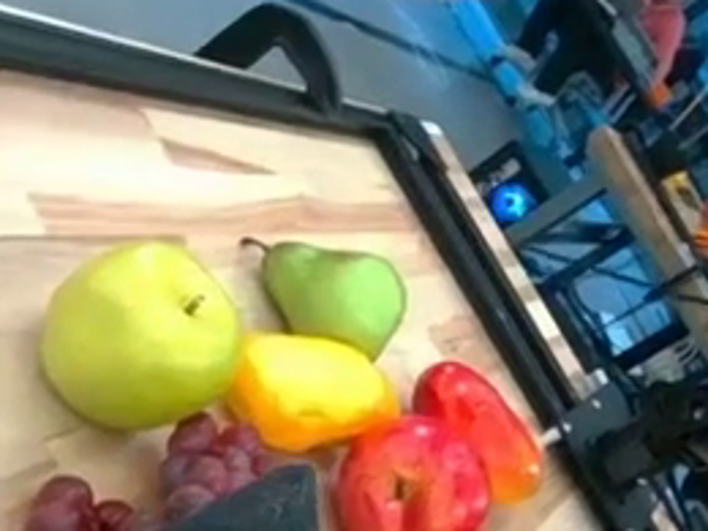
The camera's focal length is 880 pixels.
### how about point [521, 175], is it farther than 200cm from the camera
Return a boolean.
true

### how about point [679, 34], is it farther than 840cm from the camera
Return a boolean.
false

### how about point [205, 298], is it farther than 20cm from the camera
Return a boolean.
true

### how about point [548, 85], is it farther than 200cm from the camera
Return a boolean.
true

